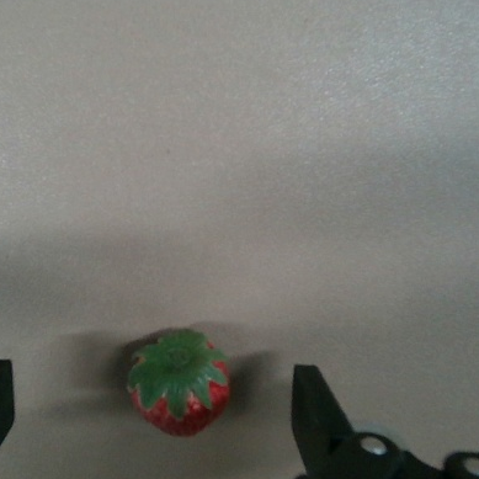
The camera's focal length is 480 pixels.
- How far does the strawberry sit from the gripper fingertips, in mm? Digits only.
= 25
